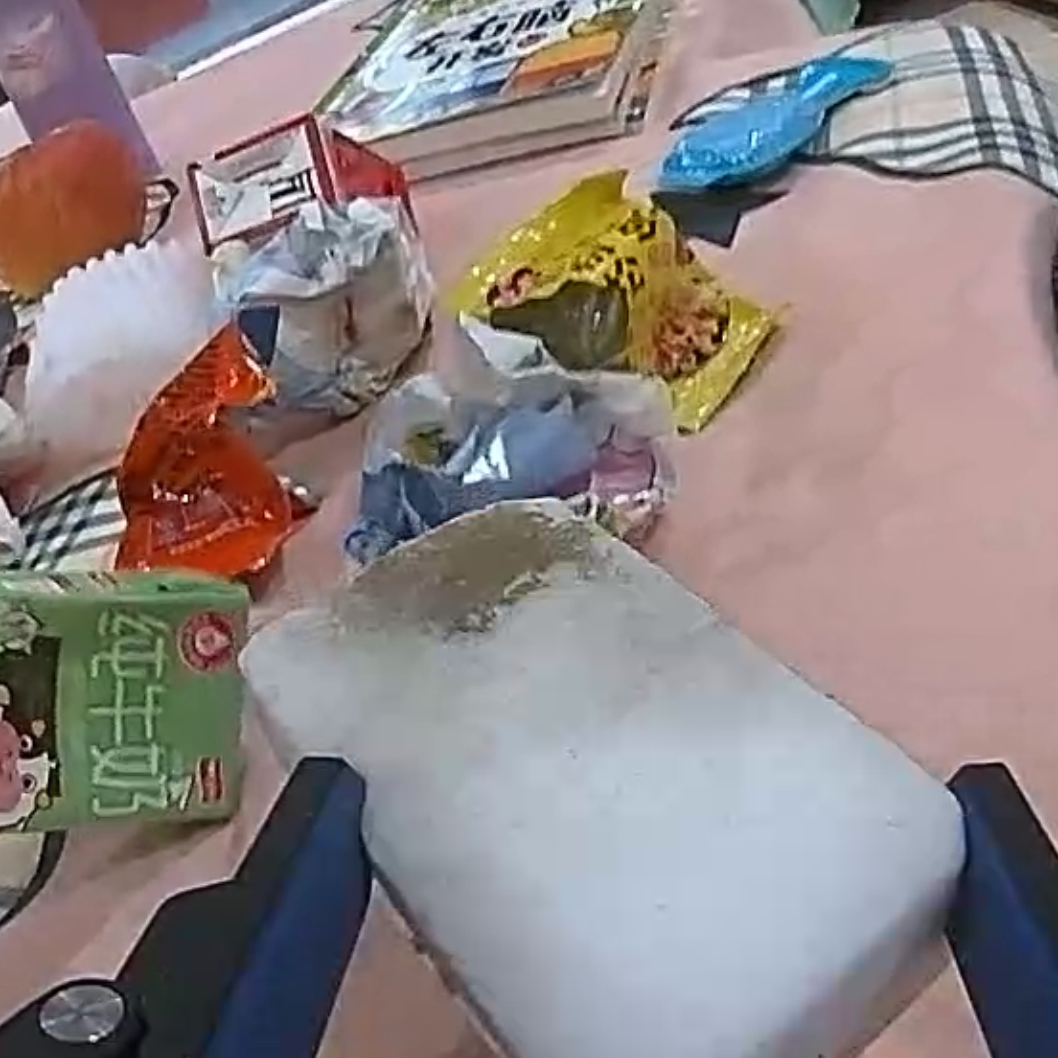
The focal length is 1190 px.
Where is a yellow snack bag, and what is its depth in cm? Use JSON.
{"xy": [602, 280], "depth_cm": 25.3}
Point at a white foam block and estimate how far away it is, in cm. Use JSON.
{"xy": [667, 869], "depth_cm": 10.0}
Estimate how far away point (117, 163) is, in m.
0.52
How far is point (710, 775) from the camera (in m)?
0.11
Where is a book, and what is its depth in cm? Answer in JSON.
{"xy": [518, 56], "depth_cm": 47.5}
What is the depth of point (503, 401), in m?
0.23
